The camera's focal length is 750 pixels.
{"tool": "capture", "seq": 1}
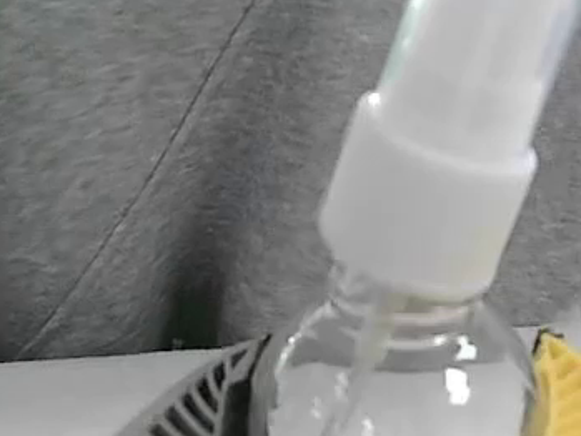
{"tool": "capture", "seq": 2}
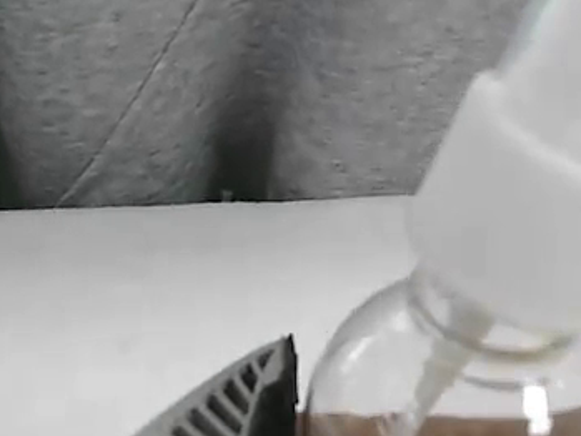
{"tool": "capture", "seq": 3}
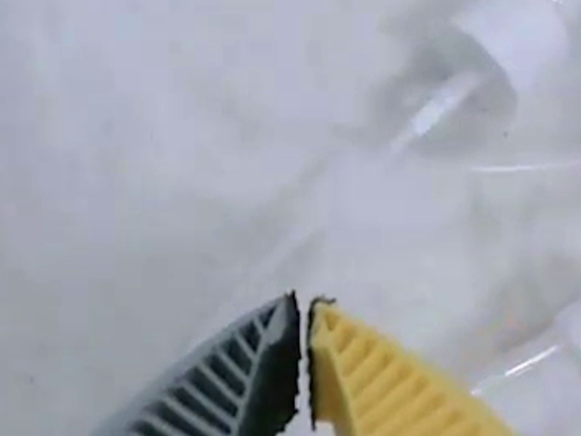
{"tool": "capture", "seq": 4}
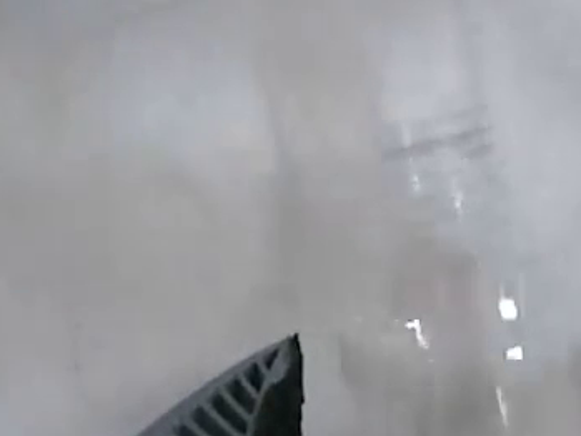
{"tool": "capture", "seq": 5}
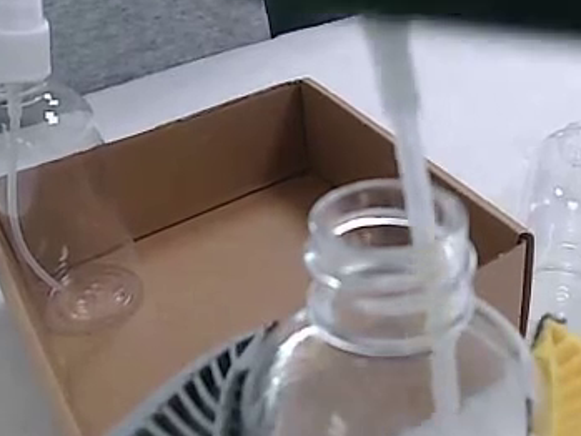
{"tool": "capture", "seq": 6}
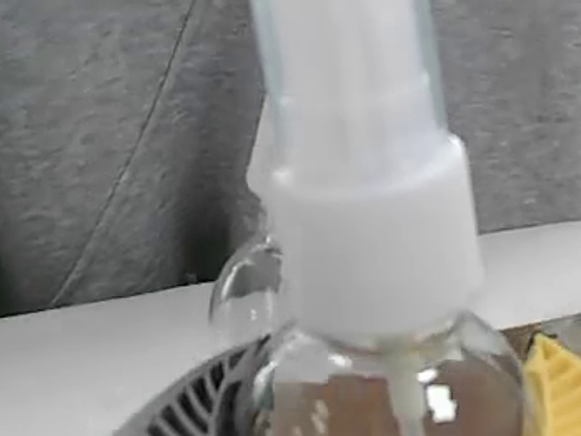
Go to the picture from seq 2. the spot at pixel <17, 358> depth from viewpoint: 9.2 inches.
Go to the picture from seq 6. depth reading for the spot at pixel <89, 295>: 14.9 inches.
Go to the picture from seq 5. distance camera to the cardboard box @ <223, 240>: 13.5 inches.
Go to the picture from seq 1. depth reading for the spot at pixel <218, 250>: 13.5 inches.
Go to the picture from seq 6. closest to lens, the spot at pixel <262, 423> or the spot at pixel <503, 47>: The spot at pixel <262, 423>.
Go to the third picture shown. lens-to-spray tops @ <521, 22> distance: 5.8 inches.
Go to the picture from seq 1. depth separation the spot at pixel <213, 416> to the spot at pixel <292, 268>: 9.5 inches.
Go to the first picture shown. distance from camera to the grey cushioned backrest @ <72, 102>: 12.3 inches.
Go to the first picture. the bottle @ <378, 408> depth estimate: 3.8 inches.
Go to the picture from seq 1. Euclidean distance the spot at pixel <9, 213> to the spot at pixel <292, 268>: 4.8 inches.
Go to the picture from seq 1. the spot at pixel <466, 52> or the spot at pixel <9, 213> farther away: The spot at pixel <9, 213>.
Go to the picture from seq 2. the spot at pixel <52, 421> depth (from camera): 8.4 inches.
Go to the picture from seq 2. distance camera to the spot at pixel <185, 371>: 9.0 inches.
